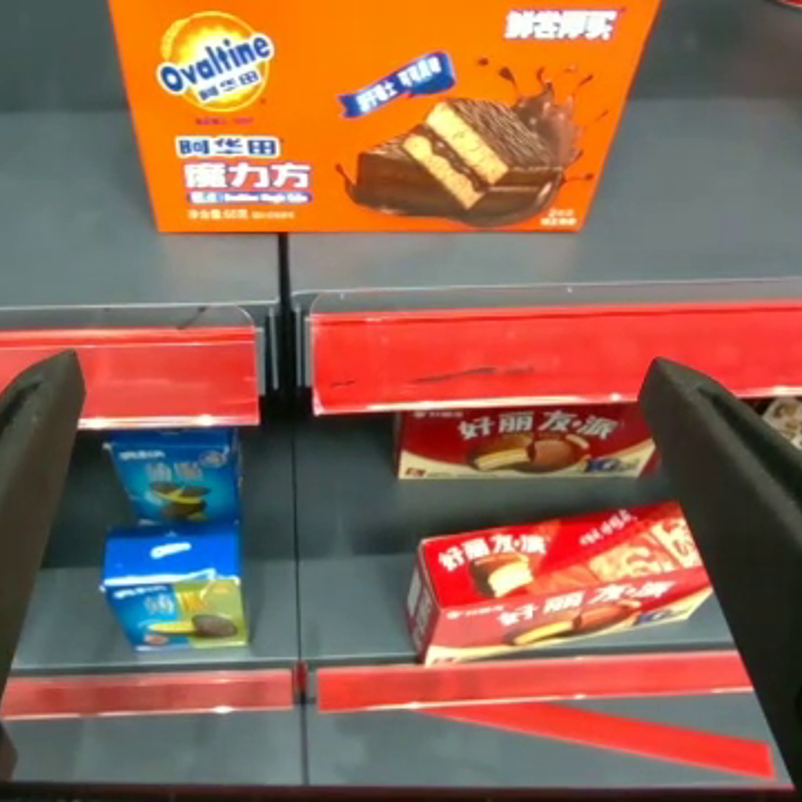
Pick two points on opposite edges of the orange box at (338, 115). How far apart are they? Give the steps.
Real size ≈ 17.5 cm
Edges: (134, 115), (618, 115)
Size in pixels = 618 - 134 = 484 px
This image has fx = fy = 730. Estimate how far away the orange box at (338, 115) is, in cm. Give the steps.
Depth = focal length × real size / size in pixels = 730 × 17.5 / 484 = 26.4 cm
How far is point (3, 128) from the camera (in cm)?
34.2
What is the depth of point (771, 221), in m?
0.31
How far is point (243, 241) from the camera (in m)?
0.30
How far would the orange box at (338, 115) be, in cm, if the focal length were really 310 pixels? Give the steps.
Depth = focal length × real size / size in pixels = 310 × 17.5 / 484 = 11.2 cm
